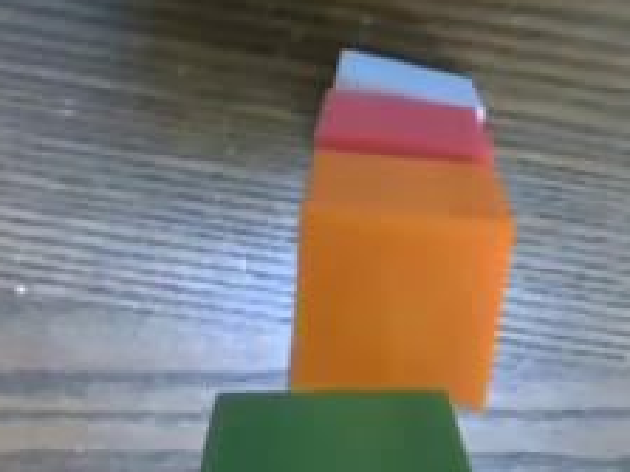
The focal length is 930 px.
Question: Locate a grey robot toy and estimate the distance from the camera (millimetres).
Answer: Not in the image

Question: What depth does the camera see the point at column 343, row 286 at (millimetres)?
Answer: 118 millimetres

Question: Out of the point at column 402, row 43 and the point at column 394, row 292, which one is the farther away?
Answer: The point at column 402, row 43

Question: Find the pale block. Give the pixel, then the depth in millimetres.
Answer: column 411, row 77, 174 millimetres

